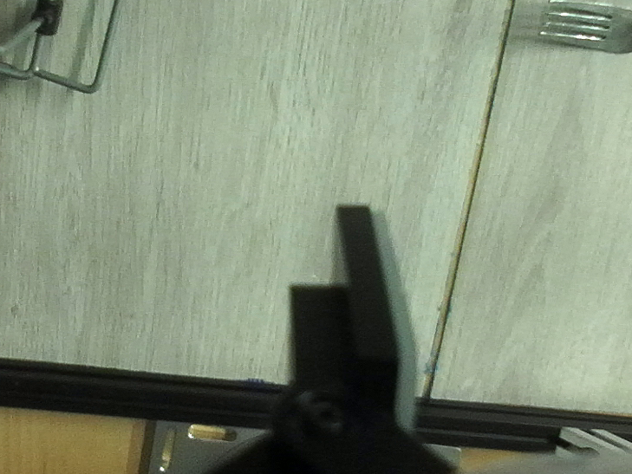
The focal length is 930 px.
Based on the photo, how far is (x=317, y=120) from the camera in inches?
19.56

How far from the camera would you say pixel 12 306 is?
1.691 feet

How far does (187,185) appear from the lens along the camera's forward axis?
502 millimetres

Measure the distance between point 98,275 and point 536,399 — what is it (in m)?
0.271

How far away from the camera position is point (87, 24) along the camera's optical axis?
0.467 meters

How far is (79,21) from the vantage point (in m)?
0.466

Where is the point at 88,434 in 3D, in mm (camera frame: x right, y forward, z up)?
(-135, 546, -117)

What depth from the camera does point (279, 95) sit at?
490 mm

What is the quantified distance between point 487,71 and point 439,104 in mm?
30

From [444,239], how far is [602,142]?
100mm

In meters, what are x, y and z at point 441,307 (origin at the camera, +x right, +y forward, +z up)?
(0.072, 0.542, -0.041)

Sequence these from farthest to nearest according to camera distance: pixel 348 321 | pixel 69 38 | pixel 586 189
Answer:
pixel 586 189
pixel 69 38
pixel 348 321

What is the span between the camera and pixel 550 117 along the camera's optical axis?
50.9cm

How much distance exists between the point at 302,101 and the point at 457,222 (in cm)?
11.1

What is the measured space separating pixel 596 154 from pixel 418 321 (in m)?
0.135

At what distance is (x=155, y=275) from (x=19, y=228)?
7.8cm

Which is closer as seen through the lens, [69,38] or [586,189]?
[69,38]

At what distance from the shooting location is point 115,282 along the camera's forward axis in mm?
517

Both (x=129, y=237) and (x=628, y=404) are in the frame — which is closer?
(x=129, y=237)

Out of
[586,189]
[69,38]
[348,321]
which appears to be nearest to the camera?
[348,321]

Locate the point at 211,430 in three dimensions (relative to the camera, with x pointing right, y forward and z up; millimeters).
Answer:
(-63, 553, -115)

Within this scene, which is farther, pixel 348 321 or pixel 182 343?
pixel 182 343

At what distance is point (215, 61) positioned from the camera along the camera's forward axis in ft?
1.577
